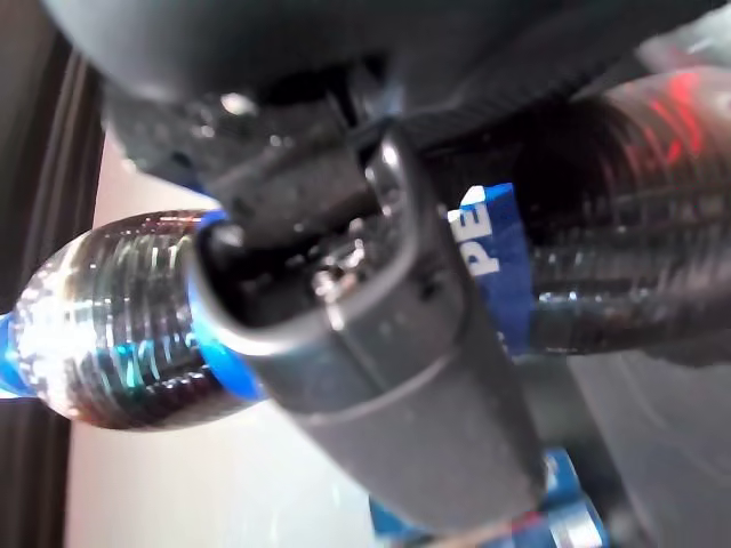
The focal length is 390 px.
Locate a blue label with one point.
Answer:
(226, 356)

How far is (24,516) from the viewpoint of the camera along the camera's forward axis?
0.515 meters
